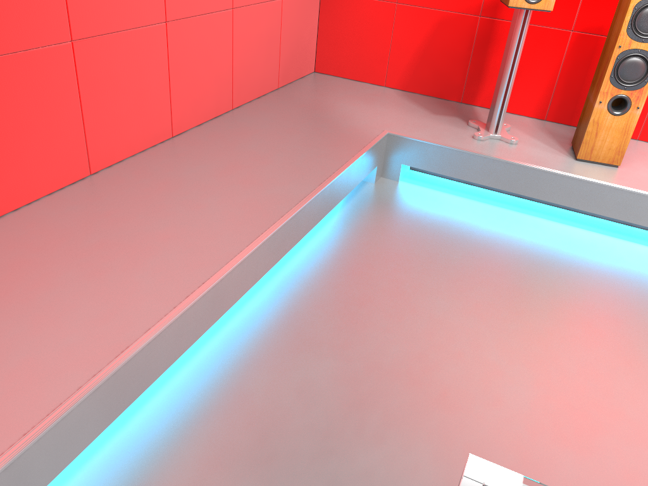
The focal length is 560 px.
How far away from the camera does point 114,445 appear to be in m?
1.44

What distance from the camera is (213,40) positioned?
264cm

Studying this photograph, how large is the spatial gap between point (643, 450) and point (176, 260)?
146 centimetres

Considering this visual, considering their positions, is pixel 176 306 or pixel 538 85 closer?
pixel 176 306

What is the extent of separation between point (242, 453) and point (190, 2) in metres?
1.88

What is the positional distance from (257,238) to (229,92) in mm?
1287

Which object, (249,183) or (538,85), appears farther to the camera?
(538,85)

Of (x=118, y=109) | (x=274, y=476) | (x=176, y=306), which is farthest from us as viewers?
(x=118, y=109)

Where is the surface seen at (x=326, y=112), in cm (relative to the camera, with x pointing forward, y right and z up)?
(306, 1, 71)

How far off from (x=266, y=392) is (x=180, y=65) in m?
1.55

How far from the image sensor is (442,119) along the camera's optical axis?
10.3 feet

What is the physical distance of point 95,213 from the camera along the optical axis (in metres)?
1.93

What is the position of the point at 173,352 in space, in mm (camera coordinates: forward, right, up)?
(1547, -414, -301)

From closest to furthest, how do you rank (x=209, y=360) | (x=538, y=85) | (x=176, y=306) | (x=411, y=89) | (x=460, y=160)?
(x=176, y=306) → (x=209, y=360) → (x=460, y=160) → (x=538, y=85) → (x=411, y=89)

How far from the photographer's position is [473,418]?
1.62 metres

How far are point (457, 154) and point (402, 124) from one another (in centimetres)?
38

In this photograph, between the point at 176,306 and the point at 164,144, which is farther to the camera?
the point at 164,144

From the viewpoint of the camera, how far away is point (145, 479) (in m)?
1.36

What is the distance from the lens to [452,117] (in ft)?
10.4

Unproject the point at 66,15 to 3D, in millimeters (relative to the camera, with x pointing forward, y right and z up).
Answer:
(1863, -854, 755)

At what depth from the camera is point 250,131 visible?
271 cm

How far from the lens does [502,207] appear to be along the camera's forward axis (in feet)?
9.23

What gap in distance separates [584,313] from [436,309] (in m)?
0.57
